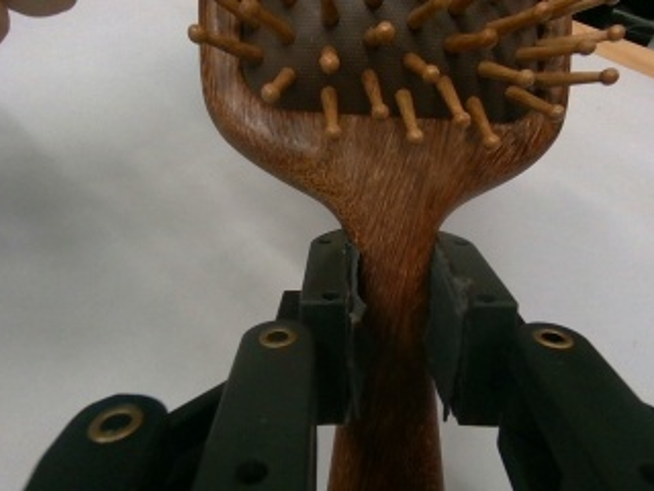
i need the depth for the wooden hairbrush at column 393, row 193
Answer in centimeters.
8.3 centimeters
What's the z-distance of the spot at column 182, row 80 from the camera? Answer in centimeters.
30.8 centimeters
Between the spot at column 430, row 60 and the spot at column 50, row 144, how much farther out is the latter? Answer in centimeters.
18.3 centimeters
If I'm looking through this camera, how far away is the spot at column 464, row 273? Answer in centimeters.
7.8 centimeters
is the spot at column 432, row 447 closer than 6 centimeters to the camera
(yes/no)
no
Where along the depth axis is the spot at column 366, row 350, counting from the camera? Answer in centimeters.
8.4 centimeters
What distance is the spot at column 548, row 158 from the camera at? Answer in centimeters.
26.8 centimeters
